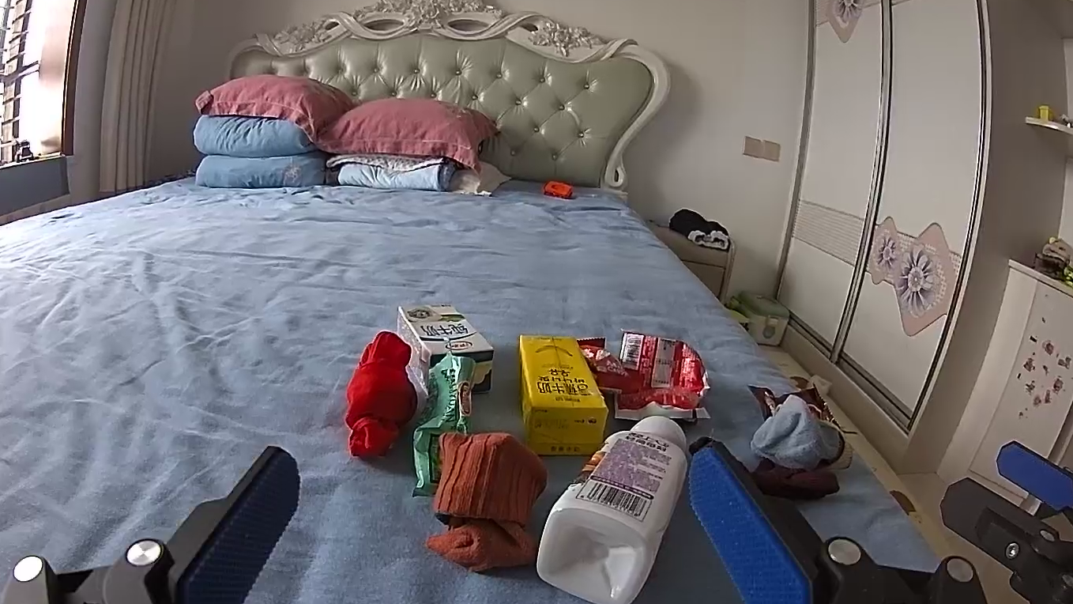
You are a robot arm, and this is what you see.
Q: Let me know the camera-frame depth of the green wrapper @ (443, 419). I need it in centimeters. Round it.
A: 28 cm.
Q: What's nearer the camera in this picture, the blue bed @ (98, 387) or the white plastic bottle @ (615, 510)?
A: The white plastic bottle.
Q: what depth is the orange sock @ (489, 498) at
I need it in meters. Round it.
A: 0.21 m.
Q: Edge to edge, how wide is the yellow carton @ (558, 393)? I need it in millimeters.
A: 54 mm.
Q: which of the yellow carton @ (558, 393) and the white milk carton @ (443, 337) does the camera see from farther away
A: The white milk carton.
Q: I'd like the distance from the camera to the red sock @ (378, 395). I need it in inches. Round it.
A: 11 in.
